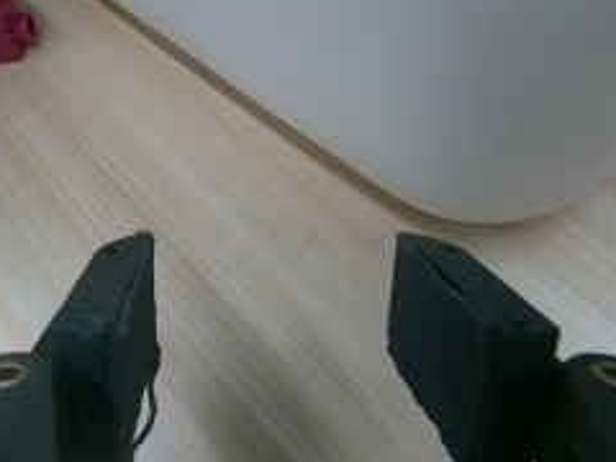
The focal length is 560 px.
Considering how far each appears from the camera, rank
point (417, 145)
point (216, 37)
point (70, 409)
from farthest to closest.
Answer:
1. point (216, 37)
2. point (417, 145)
3. point (70, 409)

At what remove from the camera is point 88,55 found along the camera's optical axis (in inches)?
7.12

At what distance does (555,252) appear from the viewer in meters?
0.142

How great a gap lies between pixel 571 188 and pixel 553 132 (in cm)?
2.2

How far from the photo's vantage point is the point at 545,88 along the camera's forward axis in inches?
3.89

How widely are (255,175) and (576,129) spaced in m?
0.078

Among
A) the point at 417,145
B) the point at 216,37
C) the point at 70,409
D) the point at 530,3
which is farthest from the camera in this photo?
the point at 216,37

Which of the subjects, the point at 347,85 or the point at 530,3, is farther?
the point at 347,85

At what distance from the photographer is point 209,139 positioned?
6.35 inches

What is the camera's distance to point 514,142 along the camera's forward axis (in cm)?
11.0

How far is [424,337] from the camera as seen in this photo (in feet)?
0.282

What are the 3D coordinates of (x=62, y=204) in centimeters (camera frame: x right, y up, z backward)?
(-7.0, 0.8, -15.0)

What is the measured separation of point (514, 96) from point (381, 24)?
0.026m

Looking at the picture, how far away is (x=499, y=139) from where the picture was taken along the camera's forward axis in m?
0.110

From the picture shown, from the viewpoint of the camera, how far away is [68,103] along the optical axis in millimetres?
170

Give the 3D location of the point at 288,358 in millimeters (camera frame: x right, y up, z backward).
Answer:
(-5, -29, -128)

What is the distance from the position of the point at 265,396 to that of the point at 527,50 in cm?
8.4

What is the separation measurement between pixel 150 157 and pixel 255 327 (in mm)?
61

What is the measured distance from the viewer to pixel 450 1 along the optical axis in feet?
0.298

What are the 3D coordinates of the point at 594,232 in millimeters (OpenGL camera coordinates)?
(67, 0, -145)

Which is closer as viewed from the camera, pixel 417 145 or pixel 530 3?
pixel 530 3

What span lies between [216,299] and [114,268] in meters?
0.060

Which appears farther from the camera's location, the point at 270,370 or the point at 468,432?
the point at 270,370
